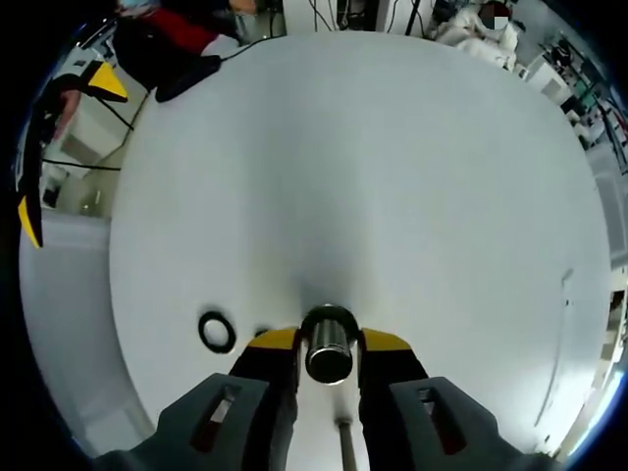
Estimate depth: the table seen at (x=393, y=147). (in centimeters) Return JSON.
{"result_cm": 15.6}
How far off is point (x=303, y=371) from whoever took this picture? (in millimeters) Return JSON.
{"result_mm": 129}
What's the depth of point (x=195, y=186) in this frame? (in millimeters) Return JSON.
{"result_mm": 156}
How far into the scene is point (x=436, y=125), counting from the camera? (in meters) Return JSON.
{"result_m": 0.161}
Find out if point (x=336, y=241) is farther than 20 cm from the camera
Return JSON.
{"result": false}
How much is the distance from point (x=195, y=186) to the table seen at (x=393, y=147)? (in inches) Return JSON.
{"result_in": 6.9}
